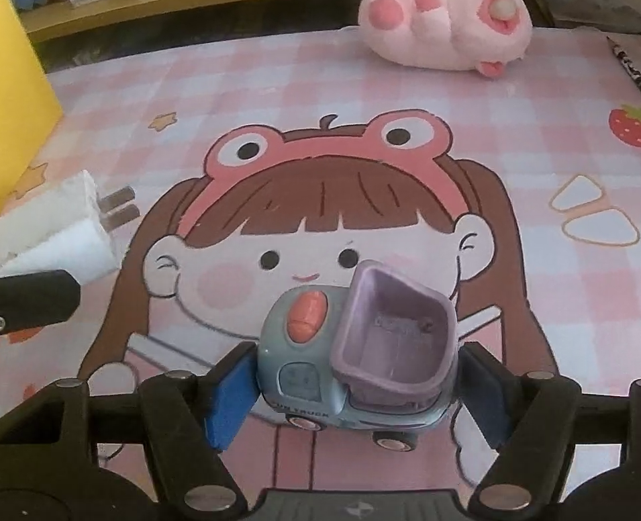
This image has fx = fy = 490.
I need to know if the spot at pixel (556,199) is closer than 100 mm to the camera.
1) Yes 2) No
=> 2
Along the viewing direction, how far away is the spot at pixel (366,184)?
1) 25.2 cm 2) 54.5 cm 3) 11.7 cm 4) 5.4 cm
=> 1
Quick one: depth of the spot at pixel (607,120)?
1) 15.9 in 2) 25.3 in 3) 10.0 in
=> 3
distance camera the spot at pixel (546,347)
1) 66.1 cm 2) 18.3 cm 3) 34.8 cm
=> 2
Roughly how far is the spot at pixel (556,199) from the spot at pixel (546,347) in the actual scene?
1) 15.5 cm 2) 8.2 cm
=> 2
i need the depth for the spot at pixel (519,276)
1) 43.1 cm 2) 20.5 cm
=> 2
